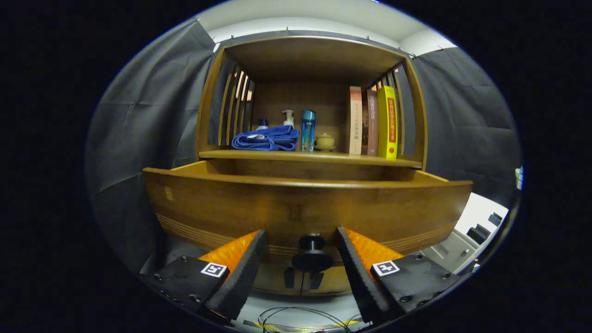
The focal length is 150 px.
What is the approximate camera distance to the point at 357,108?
1.501 ft

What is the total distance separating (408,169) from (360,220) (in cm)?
26.1

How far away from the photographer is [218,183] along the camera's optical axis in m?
0.16

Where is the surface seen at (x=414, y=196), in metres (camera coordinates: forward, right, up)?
(0.149, 0.145, -0.034)

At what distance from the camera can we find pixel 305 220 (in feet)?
0.53

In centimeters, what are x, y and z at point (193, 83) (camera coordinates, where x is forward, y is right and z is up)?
(75.3, -84.2, 80.5)

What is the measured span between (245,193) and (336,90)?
2.307 feet

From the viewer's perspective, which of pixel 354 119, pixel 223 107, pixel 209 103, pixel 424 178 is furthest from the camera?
pixel 354 119

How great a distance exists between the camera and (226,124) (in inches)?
17.61

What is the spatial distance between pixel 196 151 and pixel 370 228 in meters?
0.41

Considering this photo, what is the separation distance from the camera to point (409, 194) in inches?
5.86

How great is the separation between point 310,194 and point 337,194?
2.8 cm

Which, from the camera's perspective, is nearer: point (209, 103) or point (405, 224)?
point (405, 224)

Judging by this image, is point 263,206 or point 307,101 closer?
point 263,206

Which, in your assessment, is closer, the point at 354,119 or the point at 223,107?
the point at 223,107

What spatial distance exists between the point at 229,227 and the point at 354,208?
15.6cm

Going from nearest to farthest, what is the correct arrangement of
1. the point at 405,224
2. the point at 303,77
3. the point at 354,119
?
1. the point at 405,224
2. the point at 354,119
3. the point at 303,77

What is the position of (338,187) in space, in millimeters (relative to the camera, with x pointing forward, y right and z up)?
(150, 39, -17)

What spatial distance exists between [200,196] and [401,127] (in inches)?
20.84

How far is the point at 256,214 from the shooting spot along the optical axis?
0.16 m

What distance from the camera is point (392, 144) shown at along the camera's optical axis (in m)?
0.41

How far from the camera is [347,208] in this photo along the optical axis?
155 mm

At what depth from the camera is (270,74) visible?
52.7 cm
